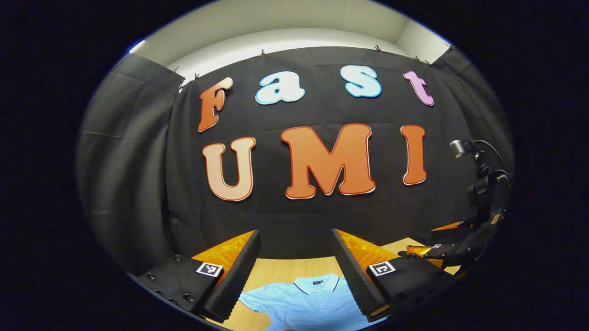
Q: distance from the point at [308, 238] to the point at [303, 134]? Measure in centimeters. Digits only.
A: 52.2
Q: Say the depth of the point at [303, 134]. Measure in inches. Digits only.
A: 23.4
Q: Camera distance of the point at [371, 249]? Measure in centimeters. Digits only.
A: 9.4
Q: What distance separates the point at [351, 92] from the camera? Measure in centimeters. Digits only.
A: 59.2
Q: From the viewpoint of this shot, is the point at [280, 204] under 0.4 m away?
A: nope
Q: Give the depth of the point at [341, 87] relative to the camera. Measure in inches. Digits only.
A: 23.9
